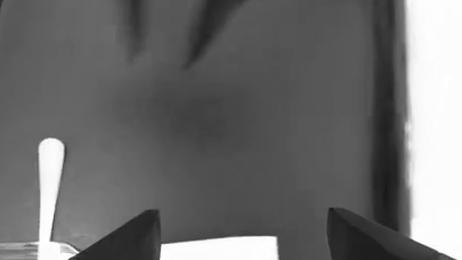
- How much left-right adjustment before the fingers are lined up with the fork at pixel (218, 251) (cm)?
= left 0.4
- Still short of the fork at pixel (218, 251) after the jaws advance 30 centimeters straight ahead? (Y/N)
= N
